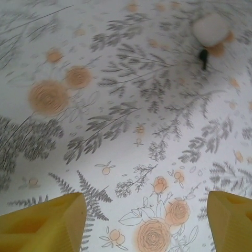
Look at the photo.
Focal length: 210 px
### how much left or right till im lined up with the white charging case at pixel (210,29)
right 10.0 cm

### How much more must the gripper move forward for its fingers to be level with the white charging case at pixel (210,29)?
27.4 cm

